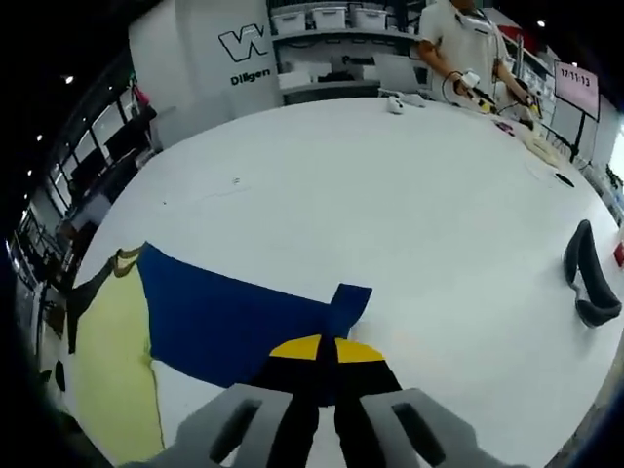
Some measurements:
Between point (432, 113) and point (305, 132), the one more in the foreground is point (305, 132).
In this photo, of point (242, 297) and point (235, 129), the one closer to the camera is point (242, 297).
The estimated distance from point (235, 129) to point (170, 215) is 47 cm.
